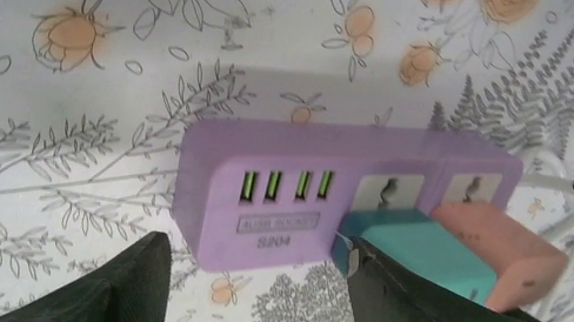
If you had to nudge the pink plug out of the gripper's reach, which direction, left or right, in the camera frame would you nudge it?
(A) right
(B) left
A
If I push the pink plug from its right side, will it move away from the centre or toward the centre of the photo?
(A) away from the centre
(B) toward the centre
B
